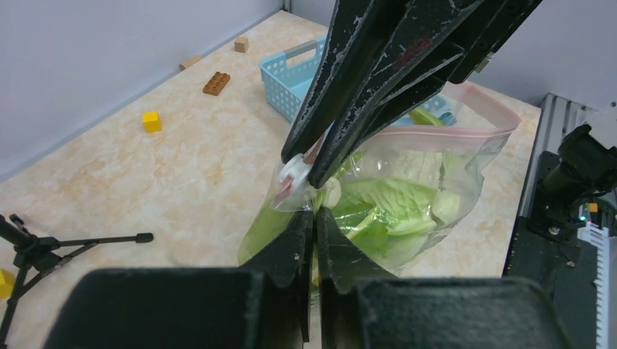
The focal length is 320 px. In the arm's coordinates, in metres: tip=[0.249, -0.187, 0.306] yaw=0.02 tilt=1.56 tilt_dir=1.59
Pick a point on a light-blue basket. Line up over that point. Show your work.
Light-blue basket: at (281, 87)
Spot straight below the gripper: (313, 215)
Error right in the picture ≈ -0.050 m
Error up in the picture ≈ 0.389 m
Picture right, in the arm's axes = (cos(yaw), sin(yaw)) = (cos(0.02), sin(0.02)) = (1.000, 0.020)
Picture up, in the arm's axes = (-sin(yaw), cos(yaw)) = (-0.020, 1.000)
Move = error right · picture right + error up · picture up = -0.050 · (1.000, 0.020) + 0.389 · (-0.020, 1.000) = (-0.058, 0.388) m
Target = tip + move = (0.249, -0.187) + (-0.058, 0.388) = (0.191, 0.201) m
Distance to move = √((-0.058)² + 0.388²) = 0.392 m
Already lined up (within 0.02 m)? 0.392 ≥ 0.02, so no
